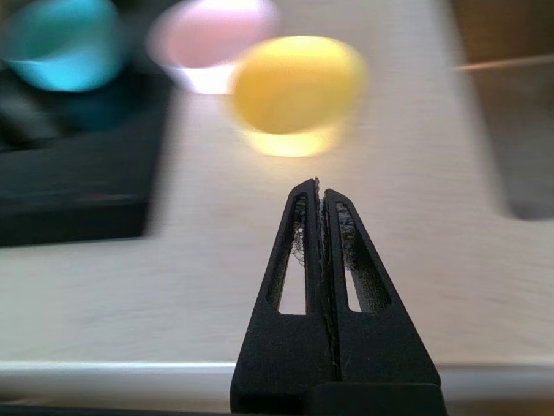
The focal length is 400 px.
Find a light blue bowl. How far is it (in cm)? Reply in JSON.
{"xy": [41, 27], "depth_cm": 47.1}
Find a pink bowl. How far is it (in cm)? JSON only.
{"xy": [216, 24], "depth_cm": 44.8}
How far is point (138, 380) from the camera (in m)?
0.321
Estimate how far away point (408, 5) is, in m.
0.453
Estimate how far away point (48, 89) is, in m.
0.488
